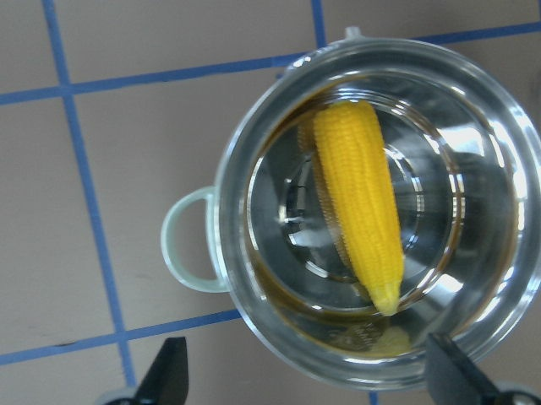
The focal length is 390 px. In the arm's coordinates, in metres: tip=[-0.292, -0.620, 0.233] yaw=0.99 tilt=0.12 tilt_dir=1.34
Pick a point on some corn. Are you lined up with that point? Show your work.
Corn: pixel (348, 138)
Spot straight below the gripper: (264, 255)
Gap right in the image ~ 0.061 m
Gap up in the image ~ 0.097 m
Image right, in the arm's axes = (cos(yaw), sin(yaw)) = (cos(0.99), sin(0.99)) = (0.549, 0.836)
Image up, in the arm's axes = (-sin(yaw), cos(yaw)) = (-0.836, 0.549)
Move = gap right * image right + gap up * image up = 0.061 * (0.549, 0.836) + 0.097 * (-0.836, 0.549) = (-0.048, 0.104) m
Goal = tip + move = (-0.292, -0.620) + (-0.048, 0.104) = (-0.340, -0.516) m
Length of the move = sqrt((-0.048)**2 + 0.104**2) = 0.115 m
Lined up (within 0.02 m)? 0.115 >= 0.02, so no
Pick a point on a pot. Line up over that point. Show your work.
Pot: pixel (462, 145)
Spot straight below the gripper: (264, 255)
Gap right in the image ~ 0.151 m
Gap up in the image ~ 0.092 m
Image right, in the arm's axes = (cos(yaw), sin(yaw)) = (cos(0.99), sin(0.99)) = (0.549, 0.836)
Image up, in the arm's axes = (-sin(yaw), cos(yaw)) = (-0.836, 0.549)
Move = gap right * image right + gap up * image up = 0.151 * (0.549, 0.836) + 0.092 * (-0.836, 0.549) = (0.006, 0.177) m
Goal = tip + move = (-0.292, -0.620) + (0.006, 0.177) = (-0.286, -0.443) m
Length of the move = sqrt(0.006**2 + 0.177**2) = 0.177 m
Lined up already (within 0.02 m)? 0.177 >= 0.02, so no
